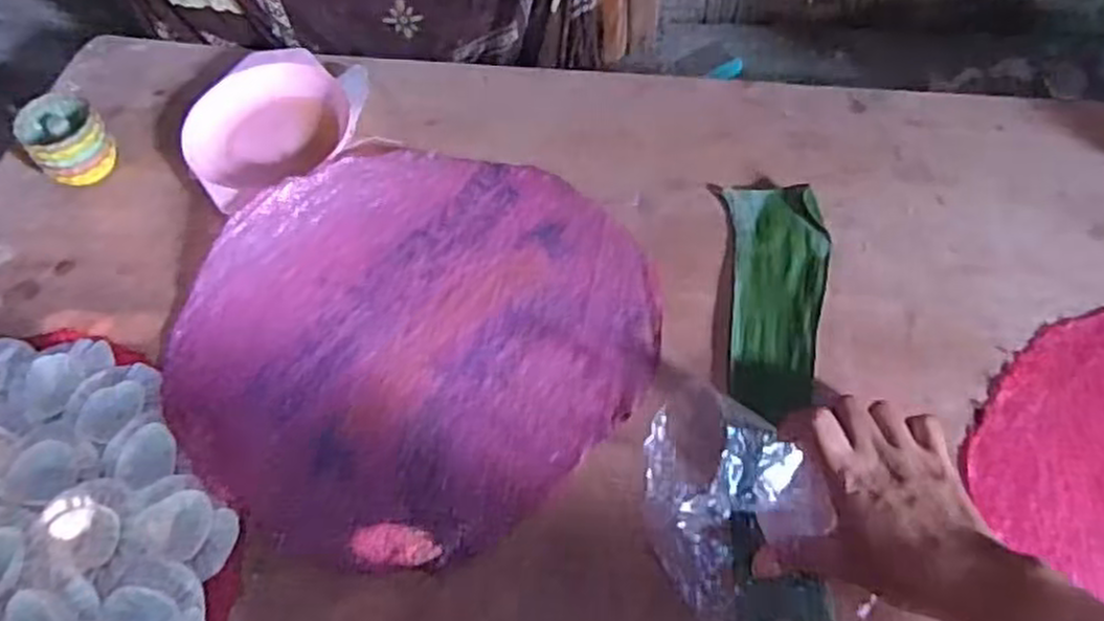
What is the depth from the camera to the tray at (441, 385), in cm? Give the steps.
Edges: (162, 357), (660, 357)
True size across the view ~ 37.4 cm
Size in pixels = 660 - 162 = 498 px
Focal length ~ 790 px
Distance from the camera = focal length * true size / size in pixels = 790 * 37.4 / 498 = 59.3 cm
